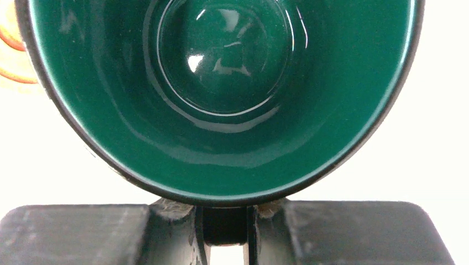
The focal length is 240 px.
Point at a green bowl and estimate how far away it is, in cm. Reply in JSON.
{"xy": [225, 95], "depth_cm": 14.6}
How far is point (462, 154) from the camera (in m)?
0.202
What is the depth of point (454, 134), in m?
0.196
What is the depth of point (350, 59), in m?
0.092
